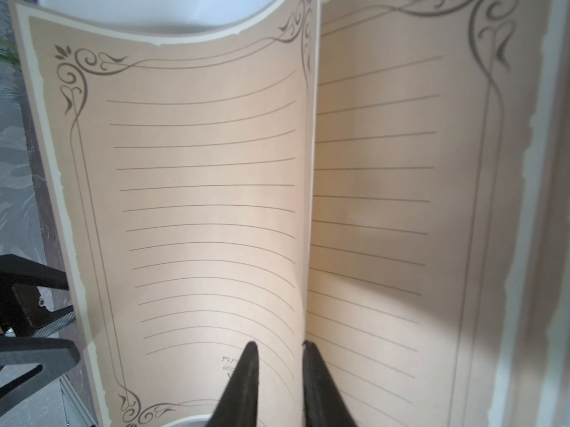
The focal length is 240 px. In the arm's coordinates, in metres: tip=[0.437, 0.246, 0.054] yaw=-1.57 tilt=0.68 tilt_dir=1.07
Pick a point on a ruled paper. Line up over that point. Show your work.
Ruled paper: pixel (183, 172)
Going straight down, the gripper lands at: (322, 309)
Gap right in the image ≈ -0.079 m
Gap up in the image ≈ 0.065 m
Image right, in the arm's axes = (cos(yaw), sin(yaw)) = (cos(-1.57), sin(-1.57)) = (0.001, -1.000)
Image up, in the arm's axes = (-sin(yaw), cos(yaw)) = (1.000, 0.001)
Move = gap right · image right + gap up · image up = -0.079 · (0.001, -1.000) + 0.065 · (1.000, 0.001) = (0.065, 0.079) m
Target = tip + move = (0.437, 0.246) + (0.065, 0.079) = (0.502, 0.325) m
Length of the move = √(0.065² + 0.079²) = 0.102 m
Already lined up (within 0.02 m)? 0.102 ≥ 0.02, so no
